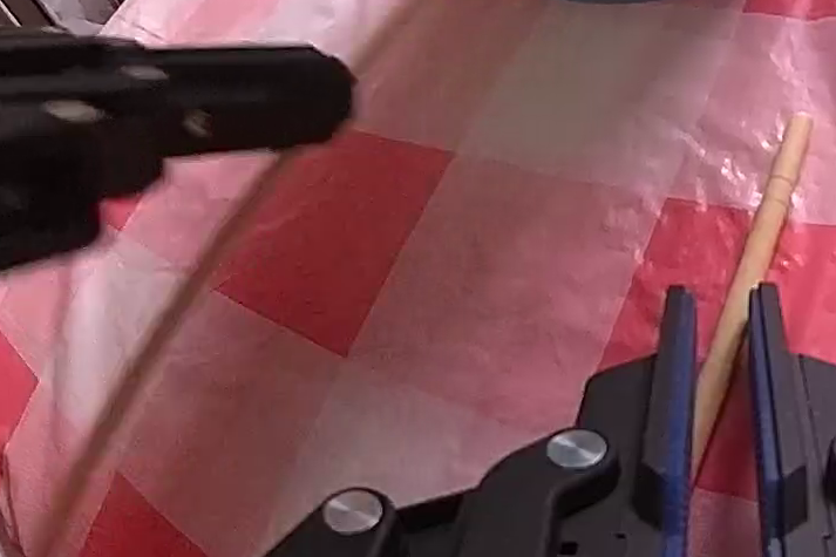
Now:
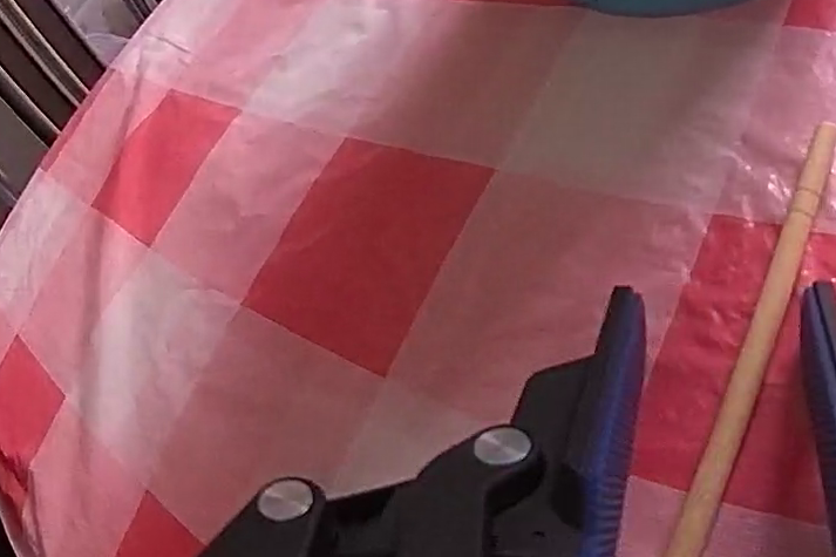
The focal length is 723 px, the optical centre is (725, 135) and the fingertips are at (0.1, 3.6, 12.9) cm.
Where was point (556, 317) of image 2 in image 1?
[511, 297]
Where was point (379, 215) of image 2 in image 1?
[343, 197]
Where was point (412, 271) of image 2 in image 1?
[374, 253]
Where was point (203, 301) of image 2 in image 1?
[172, 283]
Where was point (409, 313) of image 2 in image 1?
[370, 294]
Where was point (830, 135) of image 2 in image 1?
[804, 126]
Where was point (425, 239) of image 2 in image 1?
[387, 221]
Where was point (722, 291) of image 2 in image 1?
[674, 273]
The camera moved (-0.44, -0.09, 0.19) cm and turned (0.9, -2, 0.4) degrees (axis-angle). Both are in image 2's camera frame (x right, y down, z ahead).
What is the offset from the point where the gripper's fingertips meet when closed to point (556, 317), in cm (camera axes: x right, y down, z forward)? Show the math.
Match in image 1: (511, 297)
Lens distortion: too large to triangulate
Depth ≈ 13.8 cm
Right of the camera ≈ -3.4 cm
Down from the camera ≈ 3.6 cm
Offset = (right, down, depth) - fingertips = (-3.4, 3.6, 13.8) - (0.1, 3.6, 12.9) = (-3.5, 0.0, 0.9) cm
Between the fingers? maybe
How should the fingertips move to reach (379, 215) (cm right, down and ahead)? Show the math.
Match in image 1: (343, 197)
Lens distortion: too large to triangulate
Depth ≈ 16.2 cm
Right of the camera ≈ -8.5 cm
Down from the camera ≈ 2.0 cm
Offset = (right, down, depth) - fingertips = (-8.5, 2.0, 16.2) - (0.1, 3.6, 12.9) = (-8.6, -1.6, 3.3) cm
Between the fingers? no
